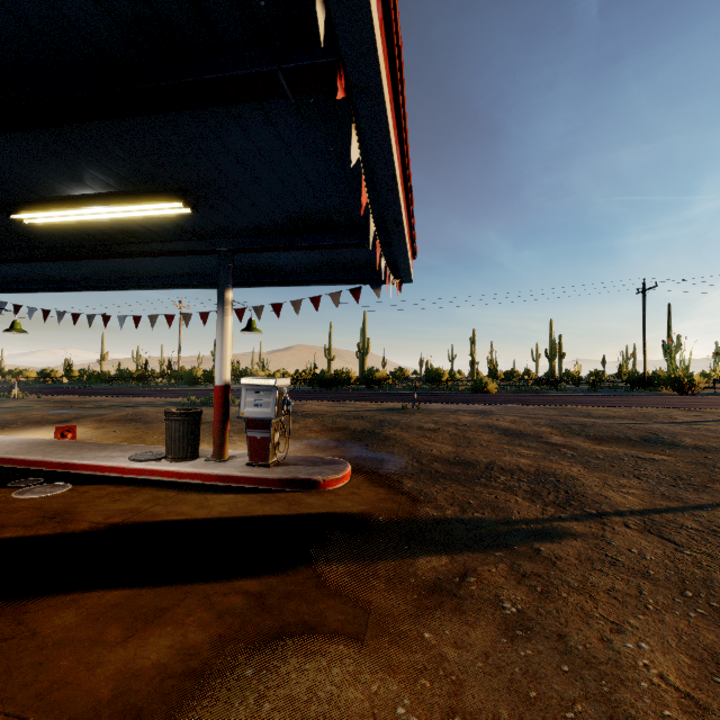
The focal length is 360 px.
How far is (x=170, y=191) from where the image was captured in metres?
4.90

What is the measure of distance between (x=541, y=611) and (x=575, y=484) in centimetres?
365

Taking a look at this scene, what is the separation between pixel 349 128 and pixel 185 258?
5.73 m

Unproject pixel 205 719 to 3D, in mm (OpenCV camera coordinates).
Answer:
(-827, 1923, 1926)

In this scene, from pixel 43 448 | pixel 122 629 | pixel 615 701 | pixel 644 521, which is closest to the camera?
pixel 615 701

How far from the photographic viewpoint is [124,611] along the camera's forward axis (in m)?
2.76

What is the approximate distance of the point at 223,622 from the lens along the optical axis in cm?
272

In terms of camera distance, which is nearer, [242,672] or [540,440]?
[242,672]

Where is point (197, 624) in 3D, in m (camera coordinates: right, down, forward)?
(-1.19, 1.94, 2.64)

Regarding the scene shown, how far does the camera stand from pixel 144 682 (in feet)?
7.04

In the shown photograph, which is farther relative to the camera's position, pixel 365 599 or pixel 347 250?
pixel 347 250

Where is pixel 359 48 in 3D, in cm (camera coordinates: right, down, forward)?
(0, -205, 238)

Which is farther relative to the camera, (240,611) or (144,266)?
(144,266)

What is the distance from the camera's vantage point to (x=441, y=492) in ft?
18.5

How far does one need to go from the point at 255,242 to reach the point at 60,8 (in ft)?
13.5

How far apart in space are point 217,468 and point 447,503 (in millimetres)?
3767

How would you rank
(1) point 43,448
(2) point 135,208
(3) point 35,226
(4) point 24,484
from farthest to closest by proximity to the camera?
(1) point 43,448
(3) point 35,226
(4) point 24,484
(2) point 135,208

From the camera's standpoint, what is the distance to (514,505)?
16.5ft

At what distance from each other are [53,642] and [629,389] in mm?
31548

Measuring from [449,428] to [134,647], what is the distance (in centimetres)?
910

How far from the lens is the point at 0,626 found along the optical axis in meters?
2.66

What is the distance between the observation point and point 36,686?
7.02 ft

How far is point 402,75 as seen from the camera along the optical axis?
3.38 meters
